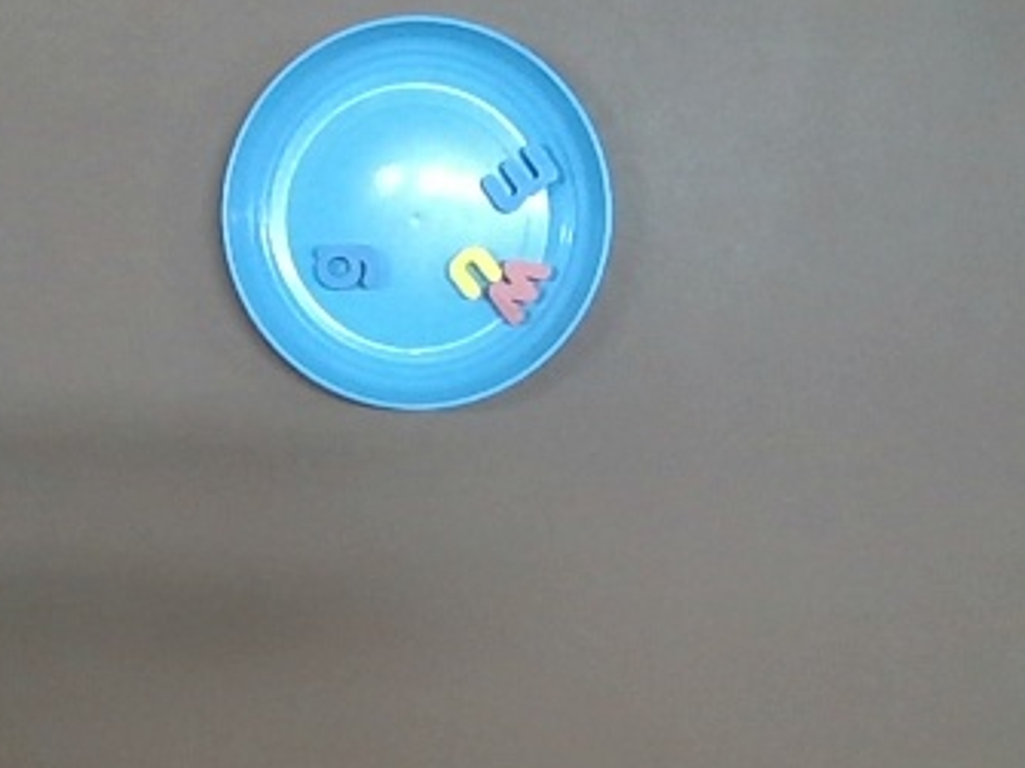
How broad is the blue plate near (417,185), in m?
0.197 m

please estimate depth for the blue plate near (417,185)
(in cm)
Estimated at 61.6 cm.

